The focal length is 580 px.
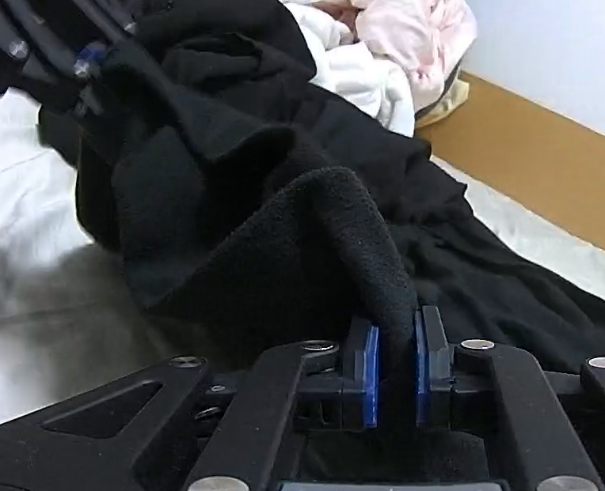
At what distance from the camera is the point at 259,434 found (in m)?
0.072

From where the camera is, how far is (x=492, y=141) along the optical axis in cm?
96.4

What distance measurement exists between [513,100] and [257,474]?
991 millimetres

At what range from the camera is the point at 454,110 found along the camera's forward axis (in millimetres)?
1003

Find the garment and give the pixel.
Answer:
[482, 276]

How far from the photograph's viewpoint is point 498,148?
960mm

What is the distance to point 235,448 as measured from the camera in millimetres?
70

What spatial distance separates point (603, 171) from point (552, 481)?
0.947 metres

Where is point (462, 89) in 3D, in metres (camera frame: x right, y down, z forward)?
(0.287, -0.282, 0.988)

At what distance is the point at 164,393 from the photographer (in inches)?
3.33

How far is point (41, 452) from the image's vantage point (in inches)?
2.63

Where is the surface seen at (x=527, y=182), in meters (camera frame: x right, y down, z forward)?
(0.386, -0.106, 0.935)

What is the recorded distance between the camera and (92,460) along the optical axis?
0.066 m
